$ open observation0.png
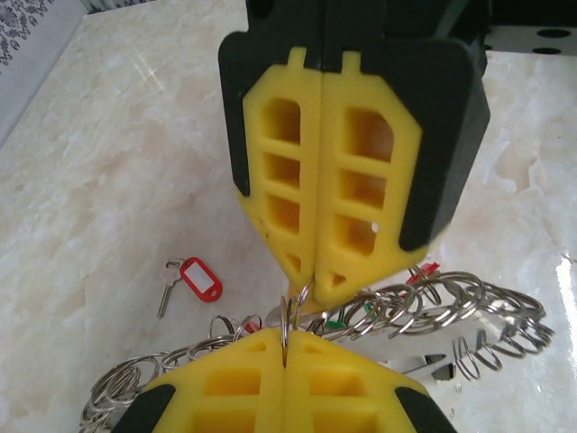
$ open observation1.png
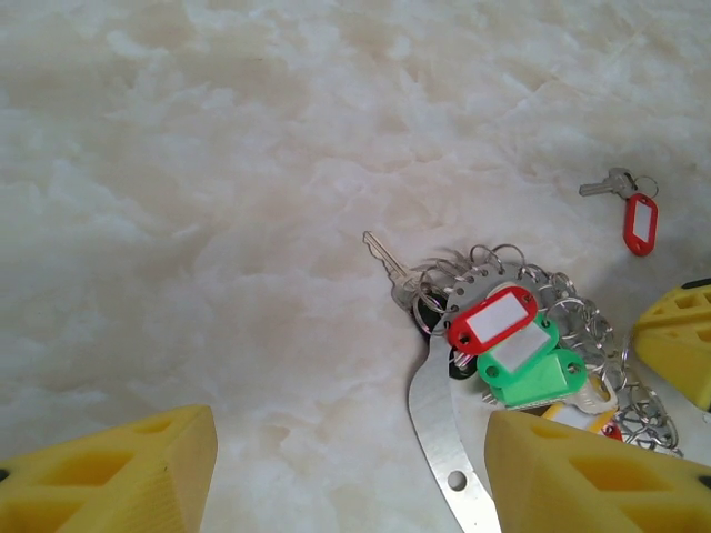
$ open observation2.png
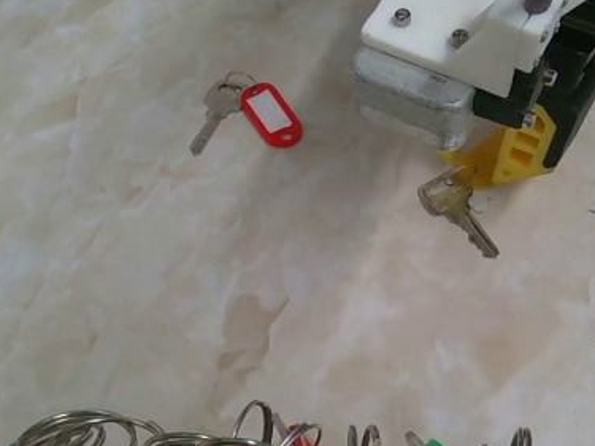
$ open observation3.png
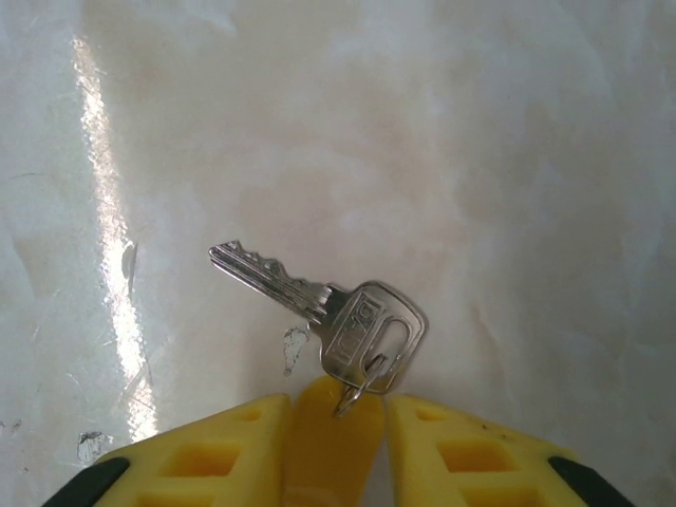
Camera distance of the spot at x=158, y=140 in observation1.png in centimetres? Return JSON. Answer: {"estimate_cm": 23.4}
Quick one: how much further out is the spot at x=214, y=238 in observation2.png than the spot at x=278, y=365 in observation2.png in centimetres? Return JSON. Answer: {"estimate_cm": 4.4}
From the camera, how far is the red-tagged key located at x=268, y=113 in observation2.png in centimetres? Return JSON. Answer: {"estimate_cm": 35.9}
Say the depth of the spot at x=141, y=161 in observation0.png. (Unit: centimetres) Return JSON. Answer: {"estimate_cm": 40.6}
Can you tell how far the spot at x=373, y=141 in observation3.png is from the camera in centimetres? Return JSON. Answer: {"estimate_cm": 9.8}
